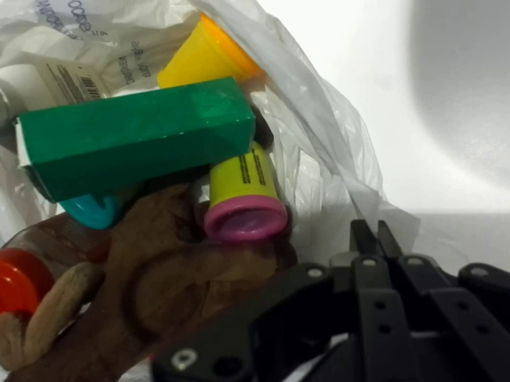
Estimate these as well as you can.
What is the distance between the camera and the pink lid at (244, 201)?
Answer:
approx. 22 cm
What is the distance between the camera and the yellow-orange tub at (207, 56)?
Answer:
approx. 22 cm
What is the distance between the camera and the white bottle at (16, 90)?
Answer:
approx. 19 cm
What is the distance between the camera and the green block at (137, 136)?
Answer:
approx. 19 cm
